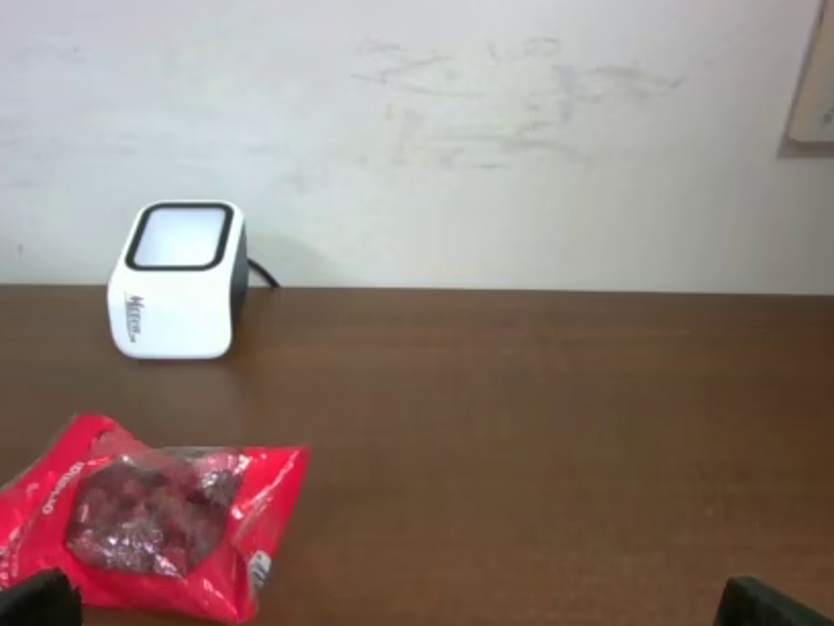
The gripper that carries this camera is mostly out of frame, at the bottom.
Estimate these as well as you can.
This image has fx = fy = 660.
1. How far are the tips of the gripper jaws from the red snack bag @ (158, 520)? Roughly is fine. Answer in a sentence.
The gap between the jaw tips and the red snack bag is about 223mm.
